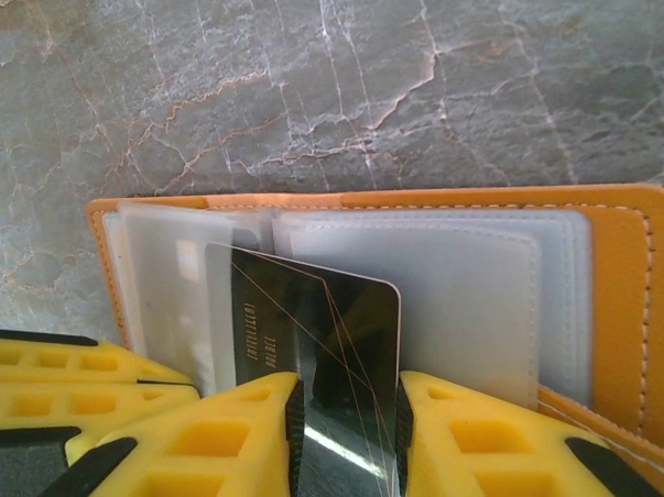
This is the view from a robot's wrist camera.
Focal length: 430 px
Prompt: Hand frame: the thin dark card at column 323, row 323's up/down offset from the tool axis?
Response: up 1.3 cm

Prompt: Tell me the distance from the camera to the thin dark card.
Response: 9.4 cm

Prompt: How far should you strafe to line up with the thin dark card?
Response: left 0.6 cm

